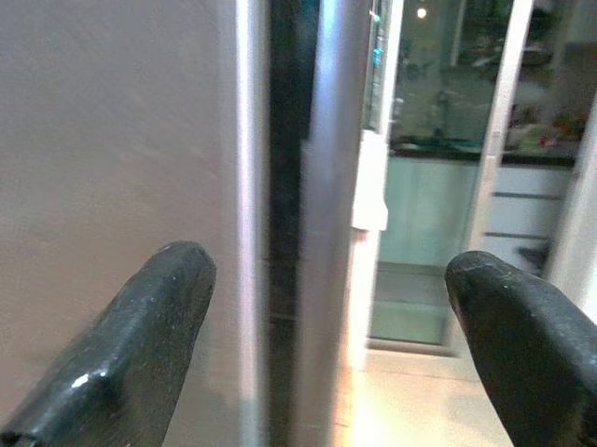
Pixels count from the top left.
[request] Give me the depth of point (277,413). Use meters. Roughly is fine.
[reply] About 0.16 meters from the camera.
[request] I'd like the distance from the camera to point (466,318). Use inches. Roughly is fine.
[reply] I'd say 4 inches.
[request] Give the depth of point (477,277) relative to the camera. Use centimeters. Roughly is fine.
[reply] That's 9 centimeters.
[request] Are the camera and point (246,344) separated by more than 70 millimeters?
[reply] Yes
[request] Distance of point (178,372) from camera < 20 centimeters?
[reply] Yes
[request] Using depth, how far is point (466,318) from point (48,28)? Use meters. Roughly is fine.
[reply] 0.14 meters or so.
